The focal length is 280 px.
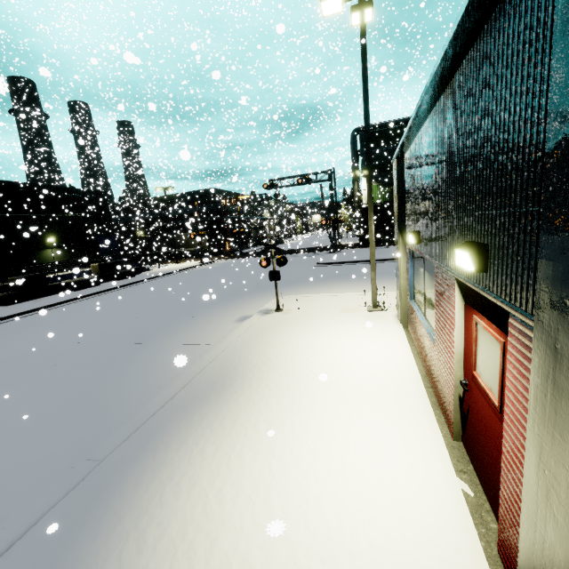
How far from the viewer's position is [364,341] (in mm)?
7754

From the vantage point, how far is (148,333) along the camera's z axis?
11234mm

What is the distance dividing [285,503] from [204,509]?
995 millimetres

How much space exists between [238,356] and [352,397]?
3.44 metres

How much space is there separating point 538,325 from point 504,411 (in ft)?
4.63

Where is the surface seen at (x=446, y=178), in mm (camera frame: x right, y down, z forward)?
(2265, -1483, 3971)

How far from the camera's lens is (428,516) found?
10.2ft

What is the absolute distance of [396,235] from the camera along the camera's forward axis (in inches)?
347

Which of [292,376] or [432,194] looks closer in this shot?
[432,194]

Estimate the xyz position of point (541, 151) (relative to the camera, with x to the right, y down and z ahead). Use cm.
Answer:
(167, -86, 185)

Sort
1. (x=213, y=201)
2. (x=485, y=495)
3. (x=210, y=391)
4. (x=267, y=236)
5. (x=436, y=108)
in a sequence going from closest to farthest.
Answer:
(x=485, y=495)
(x=436, y=108)
(x=210, y=391)
(x=213, y=201)
(x=267, y=236)

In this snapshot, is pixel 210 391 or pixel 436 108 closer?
pixel 436 108

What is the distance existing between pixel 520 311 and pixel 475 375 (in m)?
1.68

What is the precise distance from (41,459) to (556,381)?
7134 mm

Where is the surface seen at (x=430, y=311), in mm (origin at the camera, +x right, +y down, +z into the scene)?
(3088, 573, 6008)

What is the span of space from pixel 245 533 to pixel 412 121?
6.48 metres

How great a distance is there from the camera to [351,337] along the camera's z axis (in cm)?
815

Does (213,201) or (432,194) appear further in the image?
(213,201)

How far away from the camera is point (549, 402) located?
1534 mm

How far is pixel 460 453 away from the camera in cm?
403

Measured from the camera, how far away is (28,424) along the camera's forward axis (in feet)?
19.8

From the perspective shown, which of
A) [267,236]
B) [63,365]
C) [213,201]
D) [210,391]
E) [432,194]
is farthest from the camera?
[267,236]

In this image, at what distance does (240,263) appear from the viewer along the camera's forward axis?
110 feet
